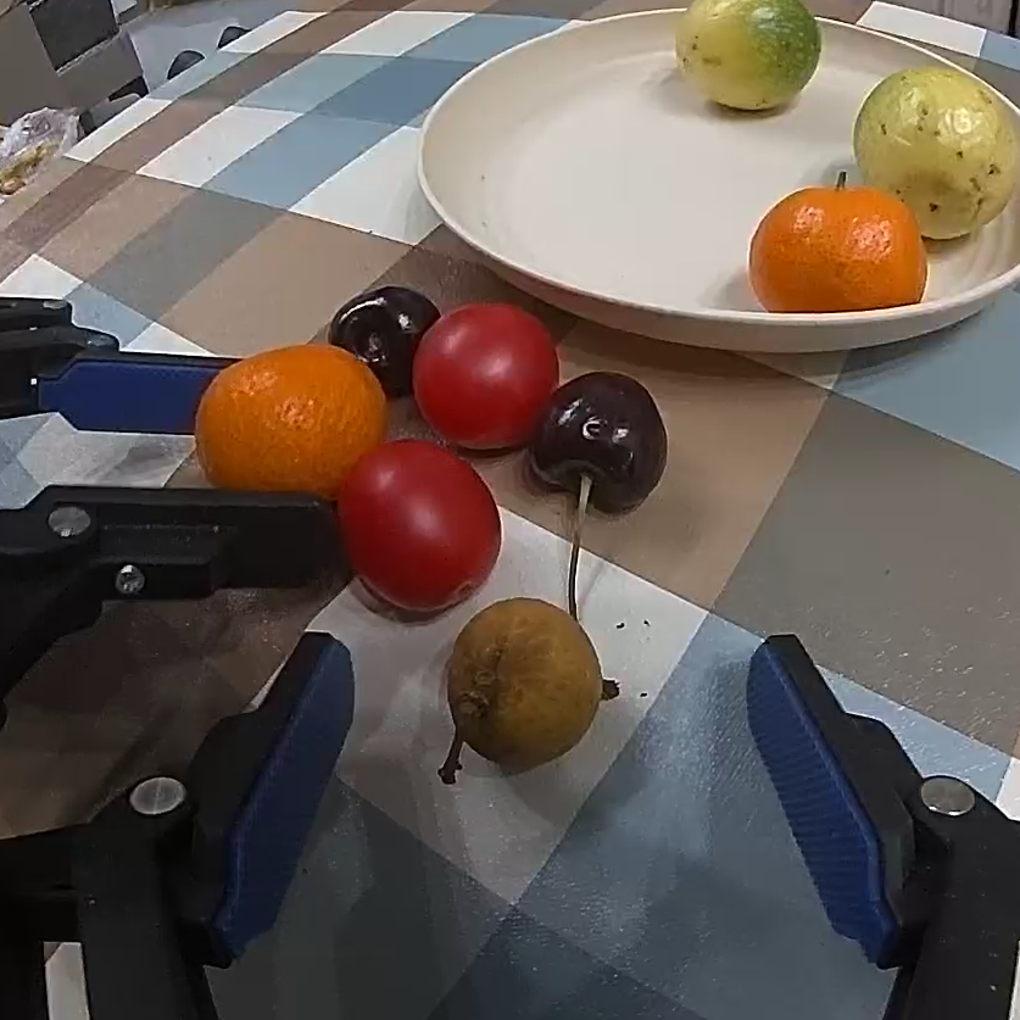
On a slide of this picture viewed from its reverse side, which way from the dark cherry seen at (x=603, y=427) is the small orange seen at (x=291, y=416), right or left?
right
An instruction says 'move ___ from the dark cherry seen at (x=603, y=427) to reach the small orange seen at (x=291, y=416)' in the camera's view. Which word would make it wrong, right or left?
right
